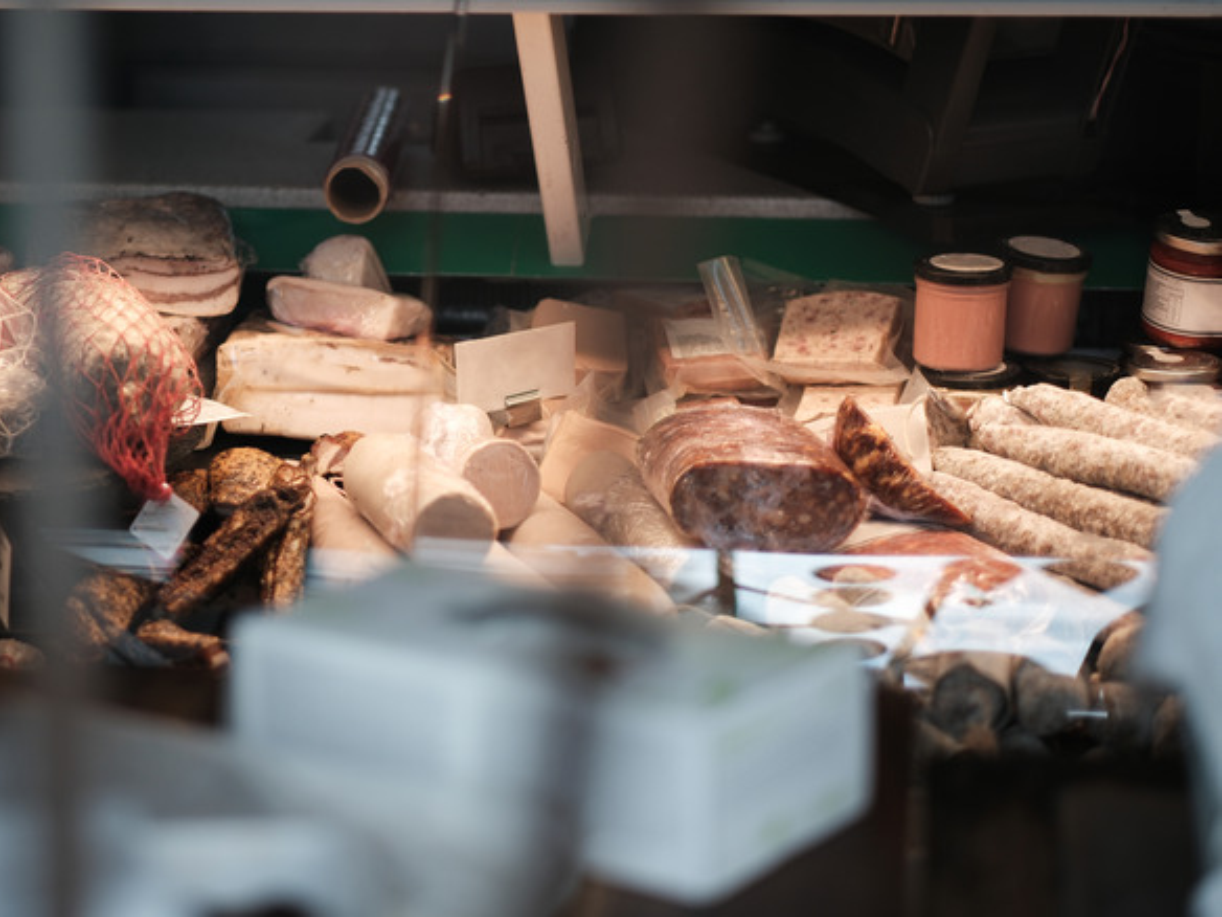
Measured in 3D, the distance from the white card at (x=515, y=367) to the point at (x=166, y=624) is 0.39 meters.
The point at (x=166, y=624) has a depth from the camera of 1.71 meters.
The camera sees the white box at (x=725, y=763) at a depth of 1.07 meters.
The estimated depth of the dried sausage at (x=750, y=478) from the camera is 1.69 meters.
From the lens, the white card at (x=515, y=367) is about 1.91 meters away.
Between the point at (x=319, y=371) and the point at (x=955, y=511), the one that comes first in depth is the point at (x=955, y=511).
